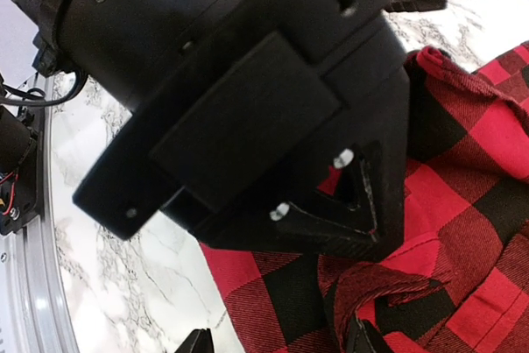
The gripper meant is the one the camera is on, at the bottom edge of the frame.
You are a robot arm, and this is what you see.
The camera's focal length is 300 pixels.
1. Please report the left/right offset of the cloth seen at (x=462, y=301) from the gripper. Use a full sentence.
The sideways correction needed to align the end effector with the cloth seen at (x=462, y=301) is 3.8 inches to the right.
2. By how much should the gripper move forward to bring its tips level with the cloth seen at (x=462, y=301)? Use a full sentence.
The forward offset of the cloth seen at (x=462, y=301) from the gripper's fingertips along the gripper's pointing direction is 1.0 inches.
